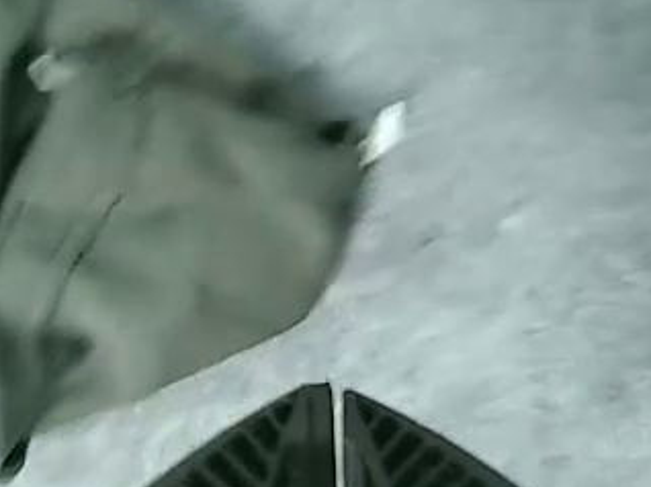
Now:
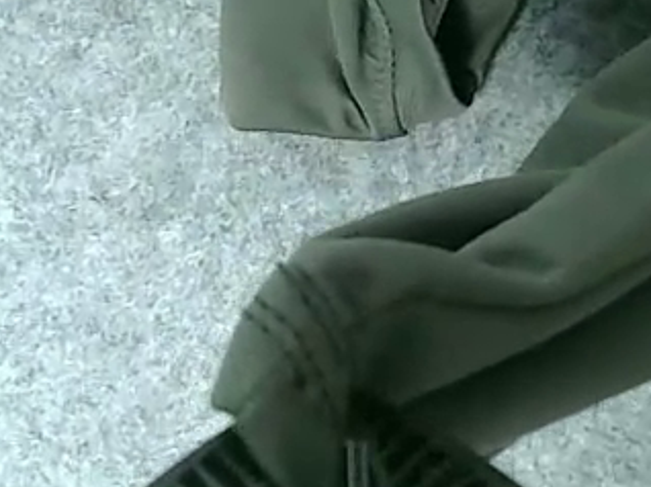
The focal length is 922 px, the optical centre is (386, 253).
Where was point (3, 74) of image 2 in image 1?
out of view
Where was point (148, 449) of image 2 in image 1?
out of view
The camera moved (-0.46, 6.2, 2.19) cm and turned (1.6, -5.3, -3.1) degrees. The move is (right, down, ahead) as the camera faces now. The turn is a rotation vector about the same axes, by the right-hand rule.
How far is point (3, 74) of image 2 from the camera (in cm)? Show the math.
Match in image 1: out of view, so can't triangulate
Depth by eye ≈ 24.8 cm
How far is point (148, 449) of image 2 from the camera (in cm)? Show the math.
Match in image 1: out of view, so can't triangulate
Depth by eye ≈ 25.5 cm
